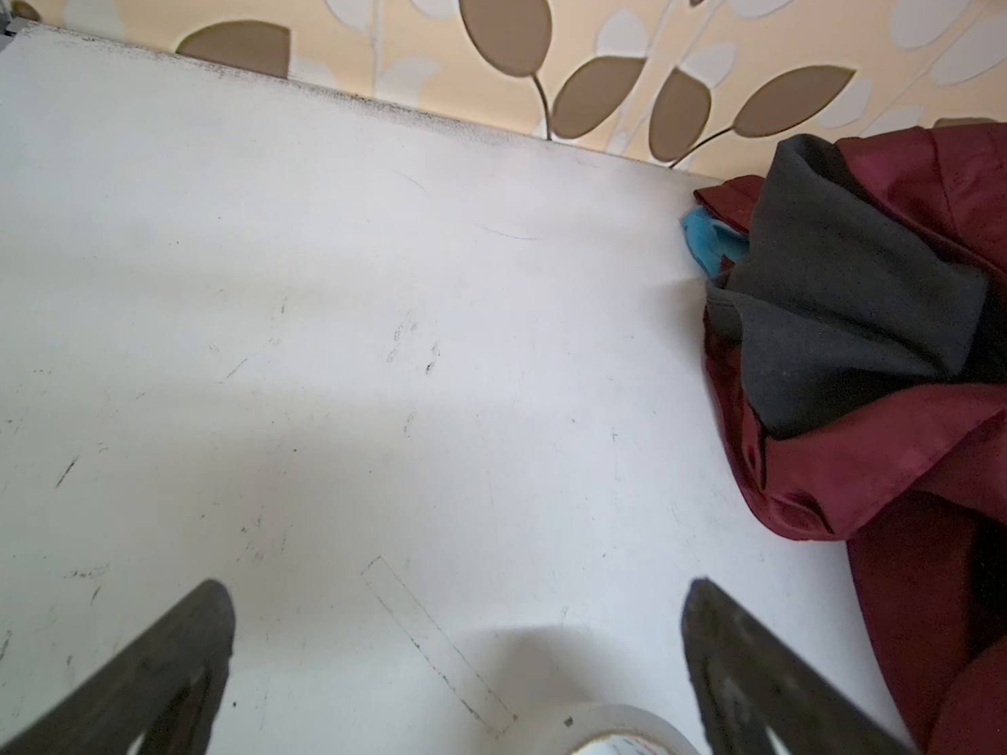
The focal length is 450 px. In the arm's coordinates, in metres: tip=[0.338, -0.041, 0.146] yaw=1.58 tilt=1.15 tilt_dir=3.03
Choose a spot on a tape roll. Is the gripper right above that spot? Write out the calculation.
Tape roll: at (581, 728)
Spot straight below the gripper: (372, 674)
Error right in the image ≈ 0.083 m
Error up in the image ≈ -0.019 m
Image right, in the arm's axes = (cos(yaw), sin(yaw)) = (cos(1.58), sin(1.58)) = (-0.009, 1.000)
Image up, in the arm's axes = (-sin(yaw), cos(yaw)) = (-1.000, -0.009)
Move = error right · image right + error up · image up = 0.083 · (-0.009, 1.000) + (-0.019) · (-1.000, -0.009) = (0.018, 0.083) m
Target = tip + move = (0.338, -0.041) + (0.018, 0.083) = (0.356, 0.042) m
Distance to move = √(0.018² + 0.083²) = 0.085 m
Lined up (within 0.02 m)? 0.085 ≥ 0.02, so no
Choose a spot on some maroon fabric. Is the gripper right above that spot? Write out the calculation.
Maroon fabric: at (961, 479)
Spot straight below the gripper: (372, 674)
Error right in the image ≈ 0.312 m
Error up in the image ≈ 0.081 m
Image right, in the arm's axes = (cos(yaw), sin(yaw)) = (cos(1.58), sin(1.58)) = (-0.009, 1.000)
Image up, in the arm's axes = (-sin(yaw), cos(yaw)) = (-1.000, -0.009)
Move = error right · image right + error up · image up = 0.312 · (-0.009, 1.000) + 0.081 · (-1.000, -0.009) = (-0.084, 0.311) m
Target = tip + move = (0.338, -0.041) + (-0.084, 0.311) = (0.254, 0.270) m
Distance to move = √((-0.084)² + 0.311²) = 0.322 m
Lined up (within 0.02 m)? 0.322 ≥ 0.02, so no
